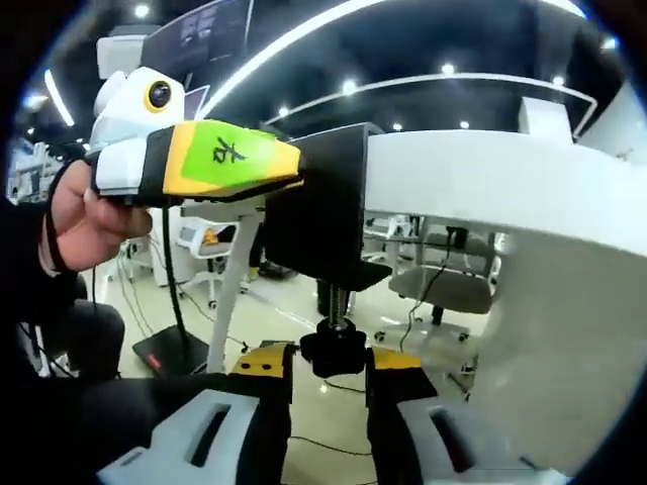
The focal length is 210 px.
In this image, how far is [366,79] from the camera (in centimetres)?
257.7

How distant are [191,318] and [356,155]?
59.64 inches

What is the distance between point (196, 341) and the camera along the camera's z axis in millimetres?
812

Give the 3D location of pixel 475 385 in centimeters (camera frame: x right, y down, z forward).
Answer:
(62.3, 62.2, 62.1)

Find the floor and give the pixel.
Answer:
(303,445)

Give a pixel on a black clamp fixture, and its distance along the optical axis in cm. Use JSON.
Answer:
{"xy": [321, 207], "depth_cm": 7.3}

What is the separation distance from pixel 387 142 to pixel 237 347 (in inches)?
47.07

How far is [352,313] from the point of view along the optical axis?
1477 millimetres

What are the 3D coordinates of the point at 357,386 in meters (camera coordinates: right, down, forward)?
(0.104, 0.615, 0.767)

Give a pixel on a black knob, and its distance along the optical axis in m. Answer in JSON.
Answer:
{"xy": [332, 344], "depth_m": 0.100}

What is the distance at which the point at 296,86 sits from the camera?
290.6 centimetres

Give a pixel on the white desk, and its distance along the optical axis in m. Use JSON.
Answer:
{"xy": [476, 181], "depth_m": 0.044}

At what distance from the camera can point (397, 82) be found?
2.435 metres

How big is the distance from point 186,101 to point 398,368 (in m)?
0.911

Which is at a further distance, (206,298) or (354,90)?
(354,90)

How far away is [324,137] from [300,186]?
2.0cm

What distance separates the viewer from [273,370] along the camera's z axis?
77 mm

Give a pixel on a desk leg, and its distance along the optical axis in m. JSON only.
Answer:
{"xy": [227, 293], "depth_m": 0.617}

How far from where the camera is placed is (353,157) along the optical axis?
2.49 inches

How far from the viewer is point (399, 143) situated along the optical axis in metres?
0.056

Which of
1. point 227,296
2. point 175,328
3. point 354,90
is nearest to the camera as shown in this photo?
point 227,296
